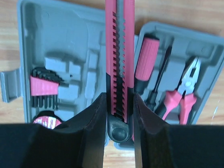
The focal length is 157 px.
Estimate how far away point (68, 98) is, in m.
0.21
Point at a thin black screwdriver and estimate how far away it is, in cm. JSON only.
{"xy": [161, 76], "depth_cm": 20.9}
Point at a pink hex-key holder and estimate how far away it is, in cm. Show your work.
Pixel: (42, 84)
Opposite edges: (30, 85), (58, 85)
Size in the image = 58 - 30 = 28 px
True size: about 3.4 cm
Distance = focal length * true size / size in the image = 157 * 3.4 / 28 = 19.1 cm
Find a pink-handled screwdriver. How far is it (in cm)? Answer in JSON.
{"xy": [145, 60], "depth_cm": 19.3}
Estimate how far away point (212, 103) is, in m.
0.27
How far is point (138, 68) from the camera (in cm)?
19.9
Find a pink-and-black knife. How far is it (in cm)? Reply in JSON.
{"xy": [120, 42], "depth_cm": 12.8}
